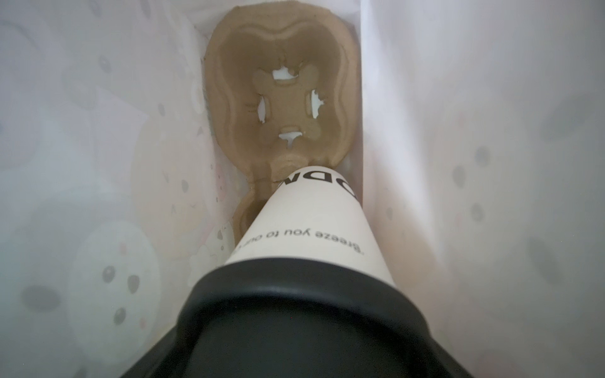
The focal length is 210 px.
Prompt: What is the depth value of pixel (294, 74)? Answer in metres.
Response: 0.182 m.

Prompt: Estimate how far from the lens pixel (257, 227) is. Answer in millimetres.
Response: 93 mm.

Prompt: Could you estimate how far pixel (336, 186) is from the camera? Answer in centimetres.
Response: 12.7 cm.

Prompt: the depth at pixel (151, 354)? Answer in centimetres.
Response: 6.8 cm.

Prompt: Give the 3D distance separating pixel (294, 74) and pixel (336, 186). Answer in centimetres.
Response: 11.1 cm.

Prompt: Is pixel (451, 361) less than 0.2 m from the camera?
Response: Yes.

